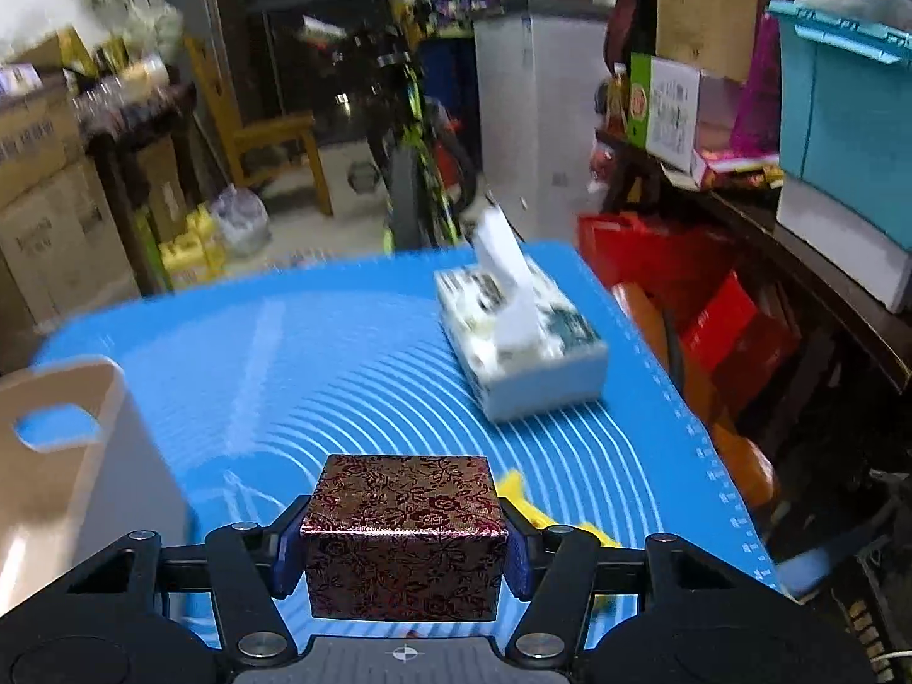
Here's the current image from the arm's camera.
the tissue box at (x=402, y=539) width (cm)	4.8
depth of the tissue box at (x=402, y=539) (cm)	10.7
